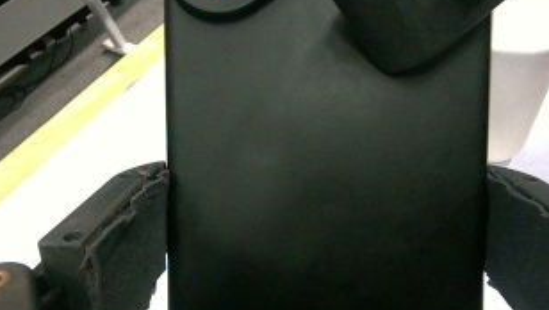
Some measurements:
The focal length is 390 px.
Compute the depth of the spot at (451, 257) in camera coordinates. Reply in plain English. From where the picture was taken, the spot at (451, 257) is about 8.3 cm away.
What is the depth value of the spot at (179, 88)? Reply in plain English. The estimated depth of the spot at (179, 88) from the camera is 8.9 cm.
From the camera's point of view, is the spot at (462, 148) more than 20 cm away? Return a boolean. false
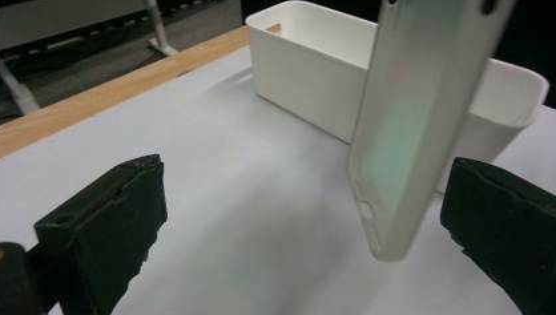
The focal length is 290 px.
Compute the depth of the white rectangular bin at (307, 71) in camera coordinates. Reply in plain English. From where the picture was taken, the white rectangular bin at (307, 71) is about 29.1 cm away.
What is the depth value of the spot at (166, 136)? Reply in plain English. The estimated depth of the spot at (166, 136) from the camera is 32.5 cm.
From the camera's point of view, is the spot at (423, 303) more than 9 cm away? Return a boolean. true
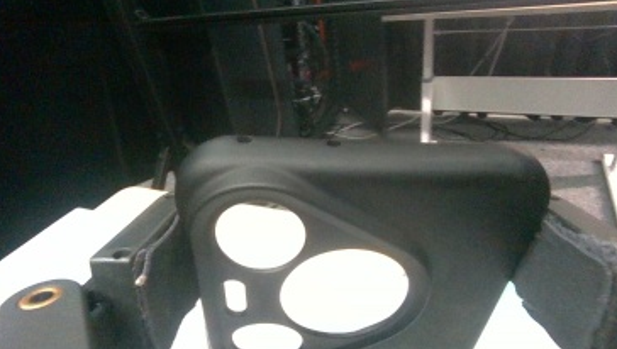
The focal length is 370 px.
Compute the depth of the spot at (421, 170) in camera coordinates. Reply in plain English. From where the picture was taken, the spot at (421, 170) is about 7.3 cm away.
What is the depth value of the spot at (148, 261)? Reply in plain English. The estimated depth of the spot at (148, 261) from the camera is 7.0 cm.
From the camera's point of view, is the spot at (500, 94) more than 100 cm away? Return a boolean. true
